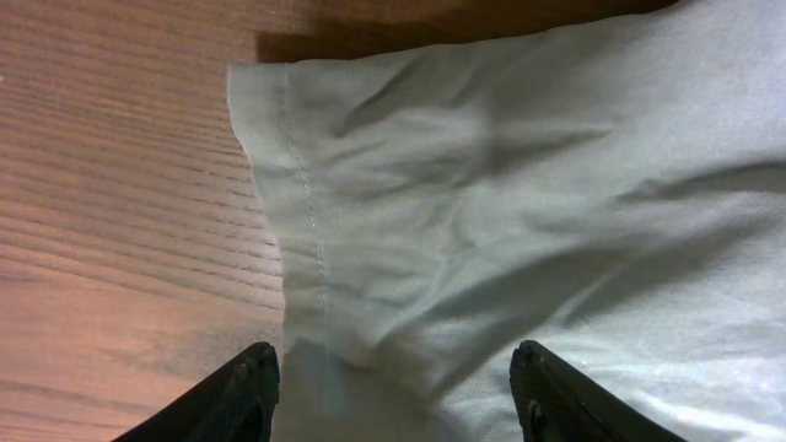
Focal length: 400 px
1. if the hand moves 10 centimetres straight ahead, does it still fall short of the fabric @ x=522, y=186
No
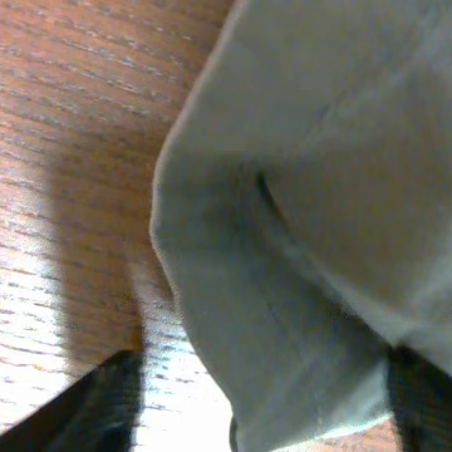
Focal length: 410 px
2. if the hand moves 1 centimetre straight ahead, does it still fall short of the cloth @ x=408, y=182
Yes
